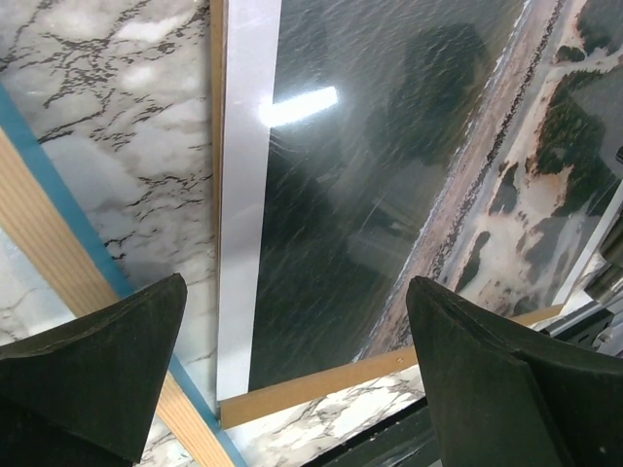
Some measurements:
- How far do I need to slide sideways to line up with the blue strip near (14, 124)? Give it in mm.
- 79 mm left
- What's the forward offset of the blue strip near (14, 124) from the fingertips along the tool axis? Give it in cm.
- roughly 1.3 cm
